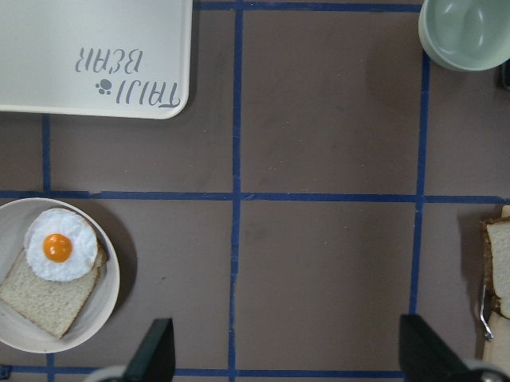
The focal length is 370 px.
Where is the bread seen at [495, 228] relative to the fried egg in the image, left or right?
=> right
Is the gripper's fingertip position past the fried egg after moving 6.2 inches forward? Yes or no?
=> no
